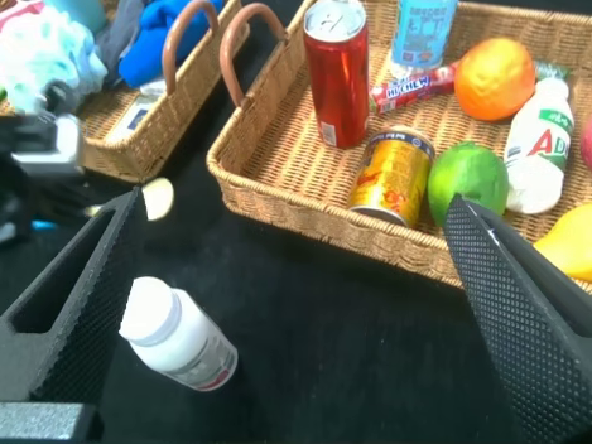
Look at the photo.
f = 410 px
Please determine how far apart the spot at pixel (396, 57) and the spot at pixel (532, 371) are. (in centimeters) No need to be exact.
45 centimetres

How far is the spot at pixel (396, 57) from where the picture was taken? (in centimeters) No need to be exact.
48 centimetres

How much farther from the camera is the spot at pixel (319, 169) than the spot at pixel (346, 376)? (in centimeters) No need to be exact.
11 centimetres

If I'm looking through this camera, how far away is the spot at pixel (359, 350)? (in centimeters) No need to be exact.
36 centimetres

